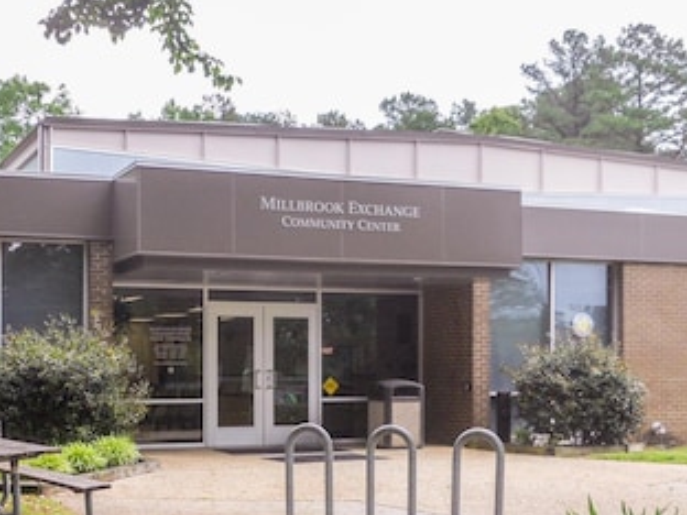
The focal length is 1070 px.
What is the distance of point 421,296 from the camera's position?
750 inches

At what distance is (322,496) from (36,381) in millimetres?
4489

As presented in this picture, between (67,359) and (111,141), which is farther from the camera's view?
(111,141)

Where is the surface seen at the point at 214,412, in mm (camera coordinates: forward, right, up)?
(16833, -2046, -2468)

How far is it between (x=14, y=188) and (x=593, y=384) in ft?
30.0

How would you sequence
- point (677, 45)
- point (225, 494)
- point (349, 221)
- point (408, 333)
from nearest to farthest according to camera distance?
point (225, 494) → point (349, 221) → point (408, 333) → point (677, 45)

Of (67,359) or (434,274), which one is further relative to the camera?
(434,274)

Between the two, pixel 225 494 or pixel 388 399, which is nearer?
pixel 225 494

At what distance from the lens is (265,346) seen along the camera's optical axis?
17.5 metres

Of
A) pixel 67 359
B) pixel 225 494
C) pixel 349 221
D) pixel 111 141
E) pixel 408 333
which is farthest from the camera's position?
pixel 111 141

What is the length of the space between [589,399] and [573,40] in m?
53.7

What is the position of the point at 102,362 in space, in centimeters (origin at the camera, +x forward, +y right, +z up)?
(1340, -307, -133)

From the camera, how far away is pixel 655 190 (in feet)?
112

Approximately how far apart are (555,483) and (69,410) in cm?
593

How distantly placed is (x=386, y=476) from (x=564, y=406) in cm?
506

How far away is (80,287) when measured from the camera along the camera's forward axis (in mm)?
15352

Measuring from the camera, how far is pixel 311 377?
1785 cm

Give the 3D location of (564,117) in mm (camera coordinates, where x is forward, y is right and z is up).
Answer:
(63987, 12569, 7920)

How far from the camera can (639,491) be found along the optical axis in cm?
1160

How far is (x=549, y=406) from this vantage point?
1689 cm

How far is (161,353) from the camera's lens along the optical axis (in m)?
16.5

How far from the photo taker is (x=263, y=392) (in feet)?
57.0

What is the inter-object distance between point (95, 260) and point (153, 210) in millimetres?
1559
